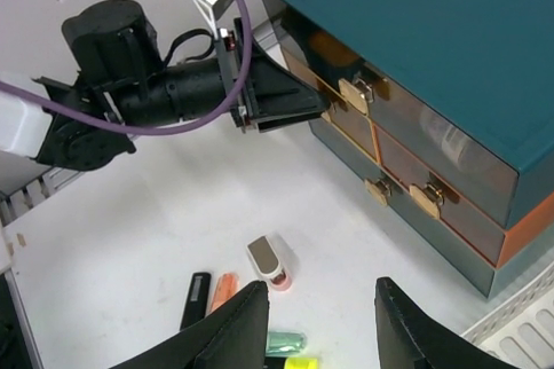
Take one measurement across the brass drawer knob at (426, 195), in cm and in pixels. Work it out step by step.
Real size ≈ 2.7 cm
Opposite edges: (426, 183), (426, 213)
Apparent size = 213 - 183 = 30 px
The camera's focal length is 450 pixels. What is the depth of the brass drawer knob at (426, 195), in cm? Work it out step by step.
Distance from the camera = focal length × real size / apparent size = 450 × 2.7 / 30 = 40.5 cm
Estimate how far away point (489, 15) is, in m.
0.348
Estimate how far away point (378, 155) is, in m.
0.463
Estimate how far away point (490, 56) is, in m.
0.327
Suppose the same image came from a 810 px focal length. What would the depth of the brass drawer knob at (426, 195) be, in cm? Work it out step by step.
Distance from the camera = focal length × real size / apparent size = 810 × 2.7 / 30 = 72.9 cm
